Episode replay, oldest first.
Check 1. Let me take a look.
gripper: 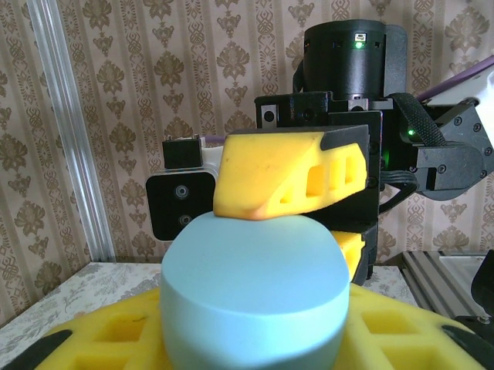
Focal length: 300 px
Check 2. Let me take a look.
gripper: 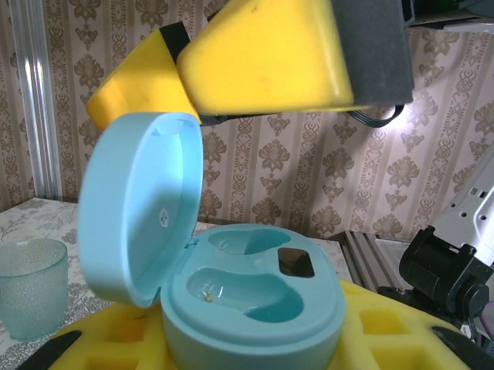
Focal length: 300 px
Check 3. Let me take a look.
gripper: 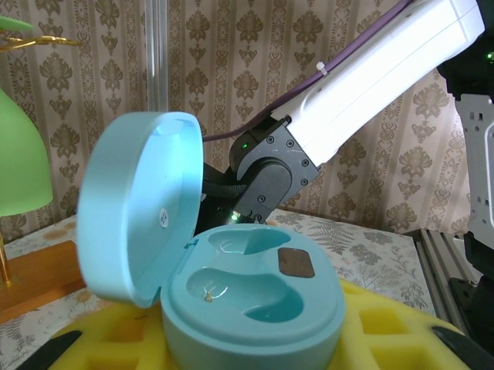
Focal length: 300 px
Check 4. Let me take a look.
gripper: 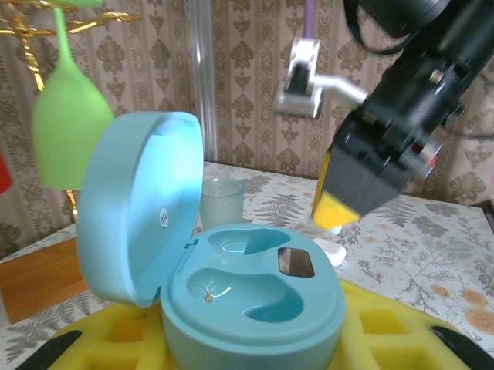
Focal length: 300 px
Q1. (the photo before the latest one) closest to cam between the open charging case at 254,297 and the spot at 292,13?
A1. open charging case at 254,297

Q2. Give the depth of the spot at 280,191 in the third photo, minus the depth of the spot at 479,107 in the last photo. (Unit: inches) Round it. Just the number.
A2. -14

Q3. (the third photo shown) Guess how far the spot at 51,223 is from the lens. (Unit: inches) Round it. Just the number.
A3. 25

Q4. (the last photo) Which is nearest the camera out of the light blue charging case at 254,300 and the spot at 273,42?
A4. light blue charging case at 254,300

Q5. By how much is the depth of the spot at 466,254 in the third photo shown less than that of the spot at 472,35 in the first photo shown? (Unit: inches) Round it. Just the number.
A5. 4

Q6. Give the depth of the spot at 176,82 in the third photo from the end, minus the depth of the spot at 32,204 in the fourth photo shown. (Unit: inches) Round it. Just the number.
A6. -13

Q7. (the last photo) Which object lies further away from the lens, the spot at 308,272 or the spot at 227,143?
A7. spot at 227,143

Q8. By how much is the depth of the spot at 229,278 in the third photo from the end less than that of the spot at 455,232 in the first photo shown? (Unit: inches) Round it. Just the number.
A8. 22

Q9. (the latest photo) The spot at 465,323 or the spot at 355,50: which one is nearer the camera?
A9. spot at 465,323

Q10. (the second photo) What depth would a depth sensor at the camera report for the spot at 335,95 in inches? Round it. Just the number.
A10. 3

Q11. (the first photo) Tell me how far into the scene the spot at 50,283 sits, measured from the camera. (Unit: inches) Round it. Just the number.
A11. 25

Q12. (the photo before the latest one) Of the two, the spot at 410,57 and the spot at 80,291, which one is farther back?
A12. spot at 80,291

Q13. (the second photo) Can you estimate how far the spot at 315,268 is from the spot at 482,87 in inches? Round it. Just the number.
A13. 28

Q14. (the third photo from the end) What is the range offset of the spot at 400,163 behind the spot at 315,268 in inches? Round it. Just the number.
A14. 23

